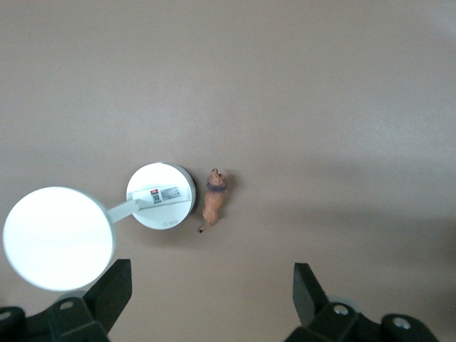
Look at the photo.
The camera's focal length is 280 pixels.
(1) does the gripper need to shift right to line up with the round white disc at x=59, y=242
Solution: No
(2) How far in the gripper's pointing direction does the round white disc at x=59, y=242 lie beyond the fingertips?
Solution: 13 cm
